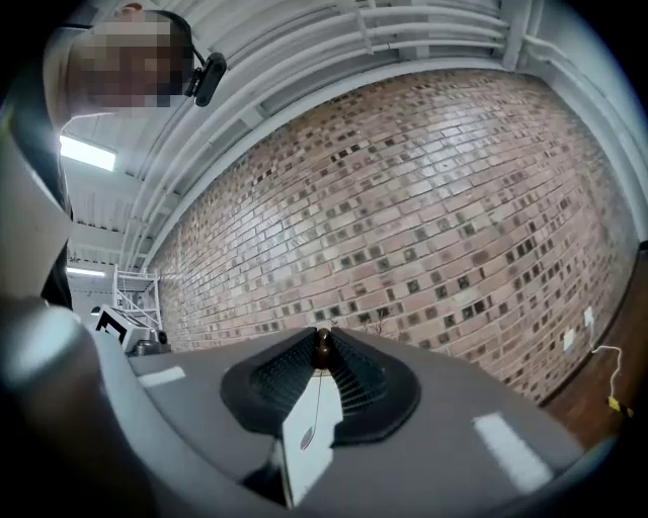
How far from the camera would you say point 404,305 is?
1.744 ft

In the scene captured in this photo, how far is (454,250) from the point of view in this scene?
0.491 m

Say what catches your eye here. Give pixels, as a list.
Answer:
- thin spoon (307, 436)

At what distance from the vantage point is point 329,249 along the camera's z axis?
2.207 ft

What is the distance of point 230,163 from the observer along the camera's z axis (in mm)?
1115

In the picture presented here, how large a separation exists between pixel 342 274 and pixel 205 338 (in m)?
1.204

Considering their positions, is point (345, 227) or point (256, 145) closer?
point (345, 227)

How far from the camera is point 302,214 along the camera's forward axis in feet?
2.465

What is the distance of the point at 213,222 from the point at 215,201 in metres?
0.191

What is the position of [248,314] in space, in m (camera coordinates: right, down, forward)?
(-0.434, 0.351, 0.788)

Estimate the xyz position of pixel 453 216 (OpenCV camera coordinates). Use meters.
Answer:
(0.518, -0.148, 0.506)

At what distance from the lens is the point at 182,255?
121.2cm

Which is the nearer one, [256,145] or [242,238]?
[242,238]

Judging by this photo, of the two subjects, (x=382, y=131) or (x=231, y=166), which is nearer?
(x=382, y=131)

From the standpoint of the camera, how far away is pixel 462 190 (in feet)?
1.637

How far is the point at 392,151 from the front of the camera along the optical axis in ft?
2.080

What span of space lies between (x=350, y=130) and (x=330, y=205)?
1.634 feet

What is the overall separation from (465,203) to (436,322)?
0.493m
